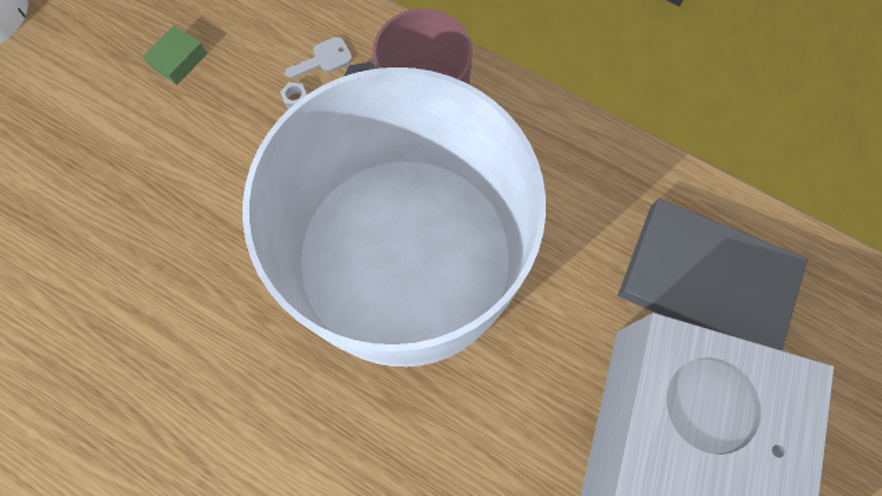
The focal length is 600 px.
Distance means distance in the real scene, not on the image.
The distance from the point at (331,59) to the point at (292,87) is 0.03 metres.
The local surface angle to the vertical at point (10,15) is 9°.
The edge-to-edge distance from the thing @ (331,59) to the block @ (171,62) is 0.06 metres.
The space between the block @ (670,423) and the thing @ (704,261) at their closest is 0.01 metres.
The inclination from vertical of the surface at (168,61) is 89°.
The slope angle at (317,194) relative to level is 86°.
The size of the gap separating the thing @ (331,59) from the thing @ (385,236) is 0.08 metres.
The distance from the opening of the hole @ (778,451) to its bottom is 0.01 metres.
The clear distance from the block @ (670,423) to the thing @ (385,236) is 0.07 metres.
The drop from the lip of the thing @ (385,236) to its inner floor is 0.10 metres.
